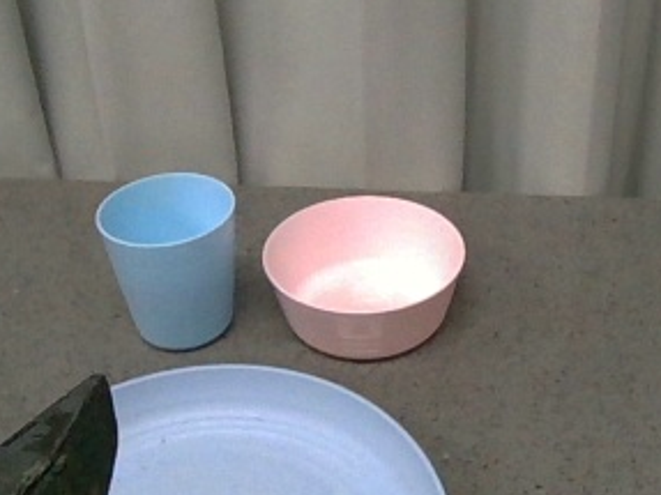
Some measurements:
Is distance camera to pixel (130, 358) smaller than 100 centimetres?
Yes
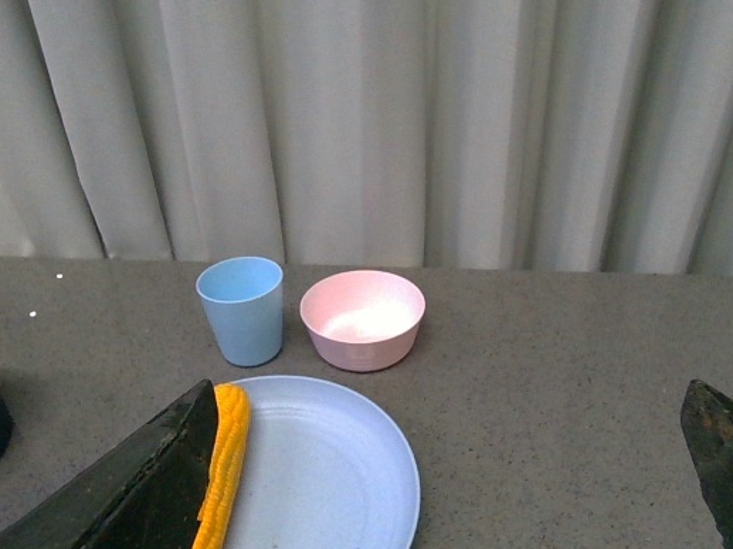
Is distance camera to pixel (299, 134) smaller than 30 centimetres?
No
